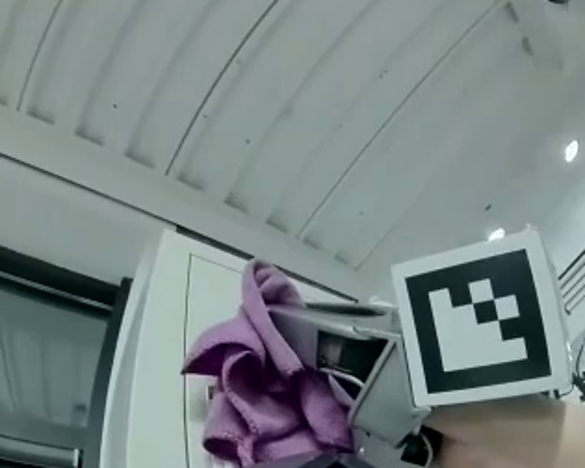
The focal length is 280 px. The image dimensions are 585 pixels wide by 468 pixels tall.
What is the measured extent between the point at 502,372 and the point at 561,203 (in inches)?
269.98

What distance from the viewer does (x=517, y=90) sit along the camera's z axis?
1.321 meters

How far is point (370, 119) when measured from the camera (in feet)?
4.384

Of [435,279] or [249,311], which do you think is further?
[249,311]

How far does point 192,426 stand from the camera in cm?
12.6

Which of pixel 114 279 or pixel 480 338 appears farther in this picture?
pixel 114 279

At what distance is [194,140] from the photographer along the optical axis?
1.218m

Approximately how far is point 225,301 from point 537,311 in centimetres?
22.4

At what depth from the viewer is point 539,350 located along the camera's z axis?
0.072 meters

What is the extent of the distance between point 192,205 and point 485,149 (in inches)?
64.78

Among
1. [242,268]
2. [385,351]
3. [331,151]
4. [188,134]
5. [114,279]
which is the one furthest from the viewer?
[331,151]

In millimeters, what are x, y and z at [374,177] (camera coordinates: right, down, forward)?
(426, -314, 1486)

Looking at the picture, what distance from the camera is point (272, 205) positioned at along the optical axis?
4.748 ft

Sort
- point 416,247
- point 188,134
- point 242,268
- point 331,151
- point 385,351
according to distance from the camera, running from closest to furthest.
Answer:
point 385,351, point 242,268, point 188,134, point 331,151, point 416,247

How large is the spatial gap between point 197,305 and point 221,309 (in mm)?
21

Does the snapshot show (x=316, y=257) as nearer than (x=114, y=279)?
No

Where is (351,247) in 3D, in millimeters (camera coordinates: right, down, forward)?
(356, 78, 1678)

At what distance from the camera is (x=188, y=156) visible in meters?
1.245

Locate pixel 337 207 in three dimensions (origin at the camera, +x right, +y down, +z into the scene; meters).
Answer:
(0.236, -0.149, 1.528)

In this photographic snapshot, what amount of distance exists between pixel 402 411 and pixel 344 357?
0.051 m

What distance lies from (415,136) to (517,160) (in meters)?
0.832

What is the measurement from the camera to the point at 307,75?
119.3cm

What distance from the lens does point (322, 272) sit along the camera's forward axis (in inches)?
58.49
